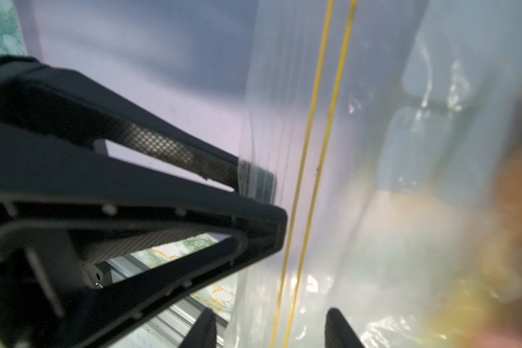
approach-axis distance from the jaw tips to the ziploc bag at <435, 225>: 3.9 centimetres
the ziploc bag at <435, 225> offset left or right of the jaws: 8.0 centimetres right
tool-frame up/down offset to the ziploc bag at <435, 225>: 1.3 centimetres up
